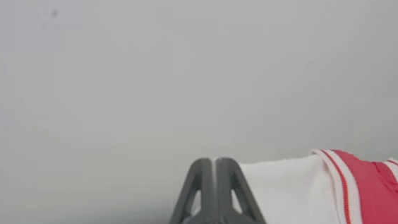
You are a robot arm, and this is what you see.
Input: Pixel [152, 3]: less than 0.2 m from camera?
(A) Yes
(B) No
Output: B
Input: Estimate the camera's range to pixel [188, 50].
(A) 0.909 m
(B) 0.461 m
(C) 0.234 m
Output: B
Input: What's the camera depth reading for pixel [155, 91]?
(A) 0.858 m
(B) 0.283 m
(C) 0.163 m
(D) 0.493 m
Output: D
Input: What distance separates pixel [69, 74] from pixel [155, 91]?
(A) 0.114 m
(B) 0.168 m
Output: A
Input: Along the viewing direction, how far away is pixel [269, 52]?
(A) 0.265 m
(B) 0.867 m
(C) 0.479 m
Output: C
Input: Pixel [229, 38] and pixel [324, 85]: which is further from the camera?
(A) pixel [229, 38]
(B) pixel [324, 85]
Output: B
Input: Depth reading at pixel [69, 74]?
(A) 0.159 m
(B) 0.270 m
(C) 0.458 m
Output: C
